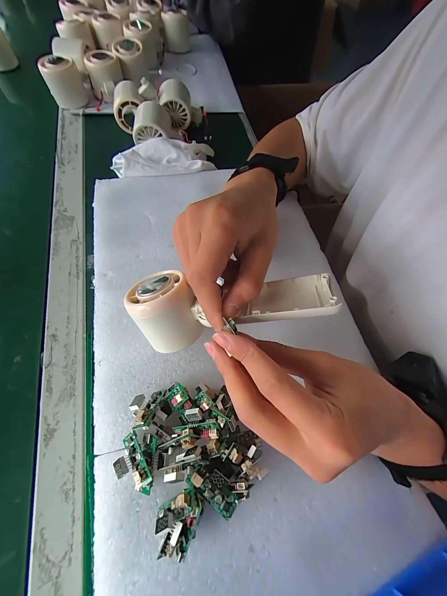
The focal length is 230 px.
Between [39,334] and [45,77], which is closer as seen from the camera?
[39,334]

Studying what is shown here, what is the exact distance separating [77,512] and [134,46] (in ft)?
2.236

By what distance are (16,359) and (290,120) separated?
0.445 meters

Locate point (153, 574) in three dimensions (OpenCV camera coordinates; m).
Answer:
(-0.049, 0.194, 0.163)

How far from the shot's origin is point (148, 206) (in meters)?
0.308

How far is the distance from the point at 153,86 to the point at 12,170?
0.265 metres

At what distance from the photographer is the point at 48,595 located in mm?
175

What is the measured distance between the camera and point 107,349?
0.730 feet

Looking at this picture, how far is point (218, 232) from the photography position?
5.75 inches

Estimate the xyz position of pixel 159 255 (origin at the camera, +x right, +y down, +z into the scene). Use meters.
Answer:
(-0.075, -0.050, 0.273)

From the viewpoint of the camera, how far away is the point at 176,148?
1.121 feet

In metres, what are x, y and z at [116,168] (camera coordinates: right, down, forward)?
(-0.167, -0.203, 0.364)

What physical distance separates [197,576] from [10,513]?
0.539 ft

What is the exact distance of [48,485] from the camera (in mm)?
201

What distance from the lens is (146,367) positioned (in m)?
0.220

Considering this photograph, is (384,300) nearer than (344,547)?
No

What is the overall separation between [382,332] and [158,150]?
38.4cm

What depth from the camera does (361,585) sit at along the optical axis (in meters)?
0.172

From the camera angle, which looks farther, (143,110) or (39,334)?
(143,110)

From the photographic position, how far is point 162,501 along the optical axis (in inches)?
7.05

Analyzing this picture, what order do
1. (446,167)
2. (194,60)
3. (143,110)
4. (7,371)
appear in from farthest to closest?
(194,60), (143,110), (7,371), (446,167)

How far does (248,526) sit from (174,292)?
0.620 feet

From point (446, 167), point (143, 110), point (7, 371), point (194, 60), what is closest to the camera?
point (446, 167)
